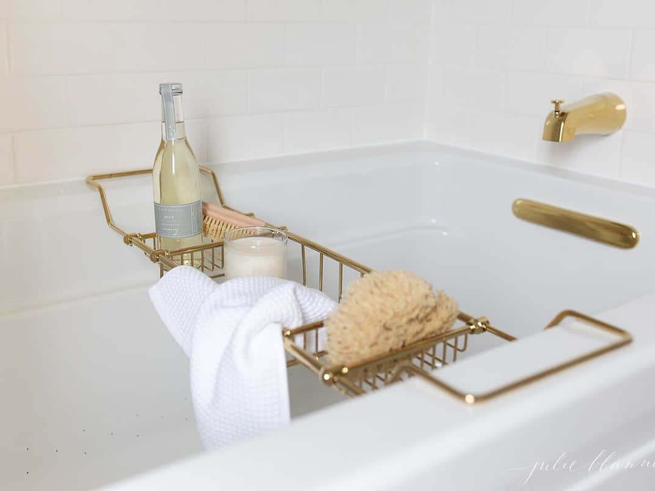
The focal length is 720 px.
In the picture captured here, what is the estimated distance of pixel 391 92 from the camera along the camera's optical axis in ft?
5.41

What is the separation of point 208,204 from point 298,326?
0.52 meters

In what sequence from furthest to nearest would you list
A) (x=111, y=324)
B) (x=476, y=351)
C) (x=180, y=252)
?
(x=476, y=351) > (x=111, y=324) > (x=180, y=252)

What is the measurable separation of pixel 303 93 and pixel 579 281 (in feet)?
2.19

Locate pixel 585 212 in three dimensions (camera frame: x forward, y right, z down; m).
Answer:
(1.30, 0.47, -0.06)

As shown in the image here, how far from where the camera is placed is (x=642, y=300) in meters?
0.72

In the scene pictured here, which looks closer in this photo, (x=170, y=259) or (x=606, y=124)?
(x=170, y=259)

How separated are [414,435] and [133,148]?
3.20 feet

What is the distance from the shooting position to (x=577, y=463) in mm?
605

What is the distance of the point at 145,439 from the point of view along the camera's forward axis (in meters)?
1.23

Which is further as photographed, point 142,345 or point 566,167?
point 566,167

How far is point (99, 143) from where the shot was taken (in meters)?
1.27

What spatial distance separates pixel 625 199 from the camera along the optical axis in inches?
48.7

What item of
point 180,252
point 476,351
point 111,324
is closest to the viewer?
point 180,252

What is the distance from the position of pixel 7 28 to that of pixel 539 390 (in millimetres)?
997

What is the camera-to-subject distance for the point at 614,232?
125 centimetres

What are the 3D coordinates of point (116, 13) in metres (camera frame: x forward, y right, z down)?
(1.23, -0.36, -0.40)

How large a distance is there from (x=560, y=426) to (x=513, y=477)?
53 millimetres

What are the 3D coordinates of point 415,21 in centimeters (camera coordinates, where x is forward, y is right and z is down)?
(165, 20, -52)

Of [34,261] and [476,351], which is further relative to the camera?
[476,351]

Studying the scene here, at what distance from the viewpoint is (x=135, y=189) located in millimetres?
1211

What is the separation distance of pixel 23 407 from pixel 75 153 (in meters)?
0.43

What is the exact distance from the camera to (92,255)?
1.15 meters
